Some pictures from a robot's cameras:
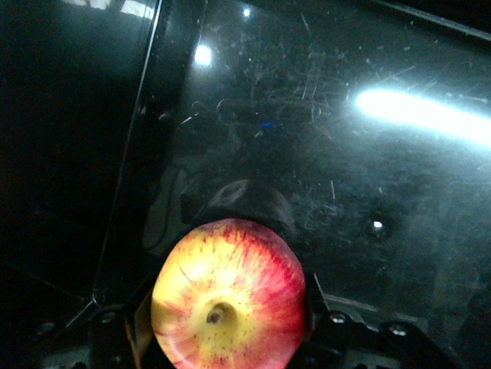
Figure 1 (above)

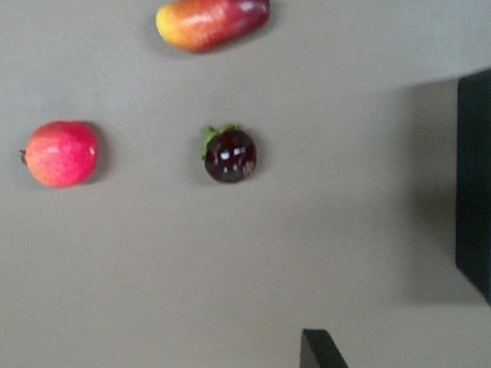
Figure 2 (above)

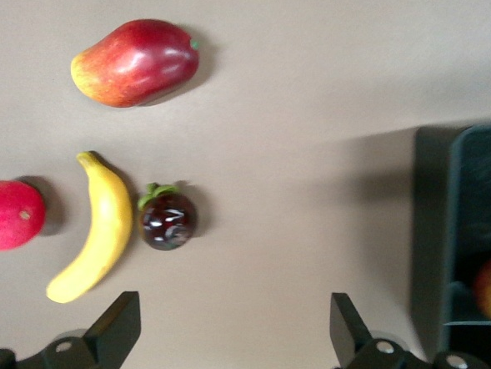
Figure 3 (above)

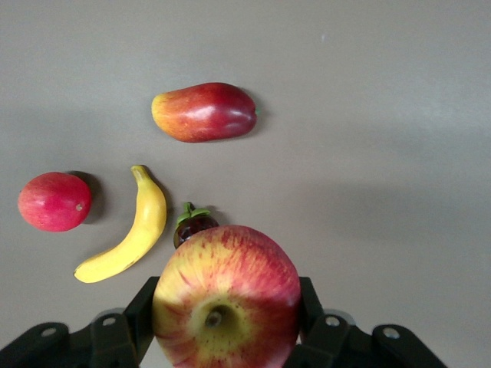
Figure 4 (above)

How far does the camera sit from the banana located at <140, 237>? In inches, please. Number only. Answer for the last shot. 15.1
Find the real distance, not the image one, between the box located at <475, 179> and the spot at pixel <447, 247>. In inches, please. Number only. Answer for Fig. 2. 4.2
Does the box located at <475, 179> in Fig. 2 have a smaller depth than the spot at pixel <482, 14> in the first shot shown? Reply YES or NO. NO.
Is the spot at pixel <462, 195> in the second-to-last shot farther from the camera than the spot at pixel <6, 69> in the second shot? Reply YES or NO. NO.
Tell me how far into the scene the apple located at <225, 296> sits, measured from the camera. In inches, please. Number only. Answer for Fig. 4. 4.7
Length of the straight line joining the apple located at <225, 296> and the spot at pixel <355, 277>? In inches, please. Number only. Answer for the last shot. 13.1
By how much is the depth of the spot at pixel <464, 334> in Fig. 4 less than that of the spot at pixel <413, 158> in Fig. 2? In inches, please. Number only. 8.3
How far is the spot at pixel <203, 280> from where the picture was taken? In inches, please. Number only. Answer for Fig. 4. 4.7
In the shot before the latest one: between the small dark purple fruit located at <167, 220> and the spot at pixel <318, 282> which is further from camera spot at pixel <318, 282>
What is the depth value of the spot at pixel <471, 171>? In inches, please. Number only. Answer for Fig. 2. 22.4
